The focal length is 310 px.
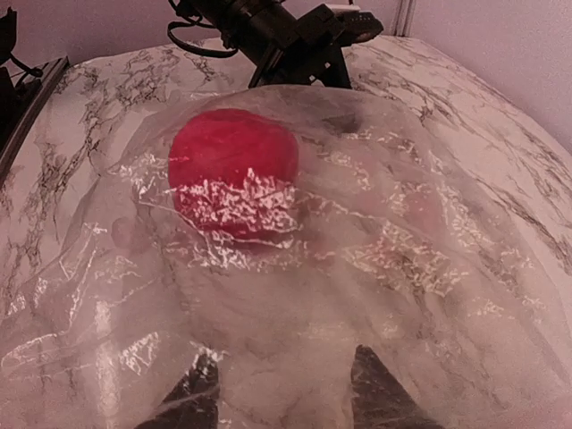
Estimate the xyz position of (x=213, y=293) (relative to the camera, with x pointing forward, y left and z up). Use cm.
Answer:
(16.2, 3.6, -4.4)

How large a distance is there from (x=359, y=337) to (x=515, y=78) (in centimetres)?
52.5

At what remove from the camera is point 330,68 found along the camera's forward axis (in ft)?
0.808

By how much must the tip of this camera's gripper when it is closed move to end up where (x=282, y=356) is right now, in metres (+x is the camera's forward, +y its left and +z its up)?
(0.049, -0.001, -0.020)

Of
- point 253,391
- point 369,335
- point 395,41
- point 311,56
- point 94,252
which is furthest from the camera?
point 395,41

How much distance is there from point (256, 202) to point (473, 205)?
0.185 meters

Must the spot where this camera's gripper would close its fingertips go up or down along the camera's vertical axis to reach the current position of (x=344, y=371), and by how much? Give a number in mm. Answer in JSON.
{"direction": "down", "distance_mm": 28}

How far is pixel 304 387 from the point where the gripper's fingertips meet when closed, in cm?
5.2

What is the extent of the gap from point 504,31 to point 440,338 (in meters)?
0.540

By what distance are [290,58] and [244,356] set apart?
216 millimetres

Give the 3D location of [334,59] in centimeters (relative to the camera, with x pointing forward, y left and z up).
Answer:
(24.1, -4.8, 13.2)

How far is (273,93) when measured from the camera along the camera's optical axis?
0.747 ft

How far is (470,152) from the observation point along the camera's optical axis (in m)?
0.274

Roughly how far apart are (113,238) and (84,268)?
0.092 feet

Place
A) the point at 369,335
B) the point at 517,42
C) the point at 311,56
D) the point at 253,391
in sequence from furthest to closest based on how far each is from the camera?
the point at 517,42
the point at 311,56
the point at 369,335
the point at 253,391

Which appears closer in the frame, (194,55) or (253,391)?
(253,391)

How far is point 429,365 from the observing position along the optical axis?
0.139m

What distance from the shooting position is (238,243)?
6.90 inches

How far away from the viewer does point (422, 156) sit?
0.845 ft

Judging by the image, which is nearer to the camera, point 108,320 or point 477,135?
point 108,320

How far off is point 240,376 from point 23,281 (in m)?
0.158

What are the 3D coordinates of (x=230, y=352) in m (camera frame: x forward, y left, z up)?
(0.142, 0.024, -0.070)

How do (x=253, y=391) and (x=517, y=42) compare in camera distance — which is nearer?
(x=253, y=391)

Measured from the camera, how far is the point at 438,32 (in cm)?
52.1

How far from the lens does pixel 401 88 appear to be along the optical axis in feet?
1.178

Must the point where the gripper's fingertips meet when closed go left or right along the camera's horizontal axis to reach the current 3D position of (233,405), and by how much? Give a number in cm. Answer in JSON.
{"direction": "left", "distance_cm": 2.2}

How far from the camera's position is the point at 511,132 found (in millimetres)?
317
